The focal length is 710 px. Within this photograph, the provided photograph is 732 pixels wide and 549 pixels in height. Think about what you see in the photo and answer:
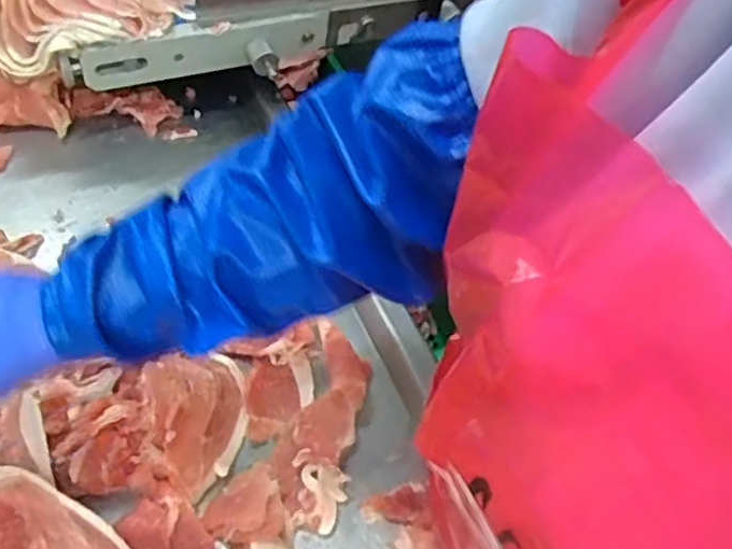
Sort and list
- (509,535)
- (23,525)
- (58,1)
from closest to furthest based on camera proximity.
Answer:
(509,535) < (23,525) < (58,1)

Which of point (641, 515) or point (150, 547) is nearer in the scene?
point (641, 515)

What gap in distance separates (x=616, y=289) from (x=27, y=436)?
466mm

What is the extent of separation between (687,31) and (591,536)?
147mm

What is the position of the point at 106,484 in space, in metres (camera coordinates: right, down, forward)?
(-0.191, 0.153, 0.519)

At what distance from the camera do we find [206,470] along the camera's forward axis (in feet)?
1.737

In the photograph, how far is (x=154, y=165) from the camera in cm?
76.1

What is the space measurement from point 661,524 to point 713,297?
6.0 cm

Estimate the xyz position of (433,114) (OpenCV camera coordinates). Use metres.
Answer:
(0.031, -0.075, 0.328)

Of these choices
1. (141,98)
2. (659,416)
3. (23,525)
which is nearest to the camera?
(659,416)

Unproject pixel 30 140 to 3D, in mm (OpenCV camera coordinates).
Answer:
(-370, -148, 763)

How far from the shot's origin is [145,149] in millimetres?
774

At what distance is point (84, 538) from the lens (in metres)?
0.459

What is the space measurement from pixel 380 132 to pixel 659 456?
203 millimetres

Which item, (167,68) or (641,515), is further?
(167,68)

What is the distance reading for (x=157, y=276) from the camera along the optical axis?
0.409m

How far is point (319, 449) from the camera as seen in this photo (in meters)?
0.553

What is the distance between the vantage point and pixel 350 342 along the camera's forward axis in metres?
0.606

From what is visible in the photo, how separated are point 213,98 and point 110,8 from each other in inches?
6.26

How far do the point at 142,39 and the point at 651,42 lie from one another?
0.616 metres

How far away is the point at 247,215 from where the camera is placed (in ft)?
1.274

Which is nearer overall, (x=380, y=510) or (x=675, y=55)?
(x=675, y=55)

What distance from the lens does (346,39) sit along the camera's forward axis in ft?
2.715
